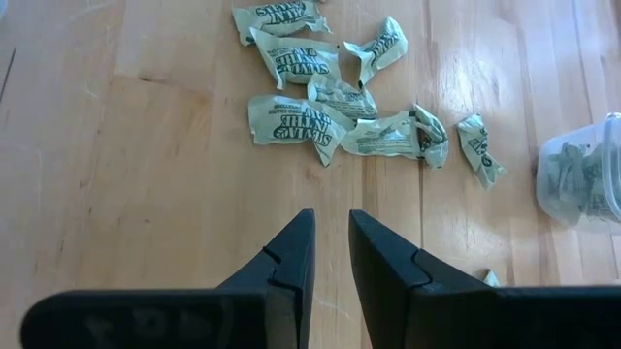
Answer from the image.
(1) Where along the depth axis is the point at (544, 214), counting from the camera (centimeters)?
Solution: approximately 25.2 centimeters
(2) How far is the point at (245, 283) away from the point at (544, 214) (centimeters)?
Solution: approximately 27.8 centimeters
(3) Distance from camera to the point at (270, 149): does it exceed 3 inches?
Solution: yes
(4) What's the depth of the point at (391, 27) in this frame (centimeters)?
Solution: approximately 20.4 centimeters
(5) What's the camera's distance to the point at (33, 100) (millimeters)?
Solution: approximately 125 millimeters
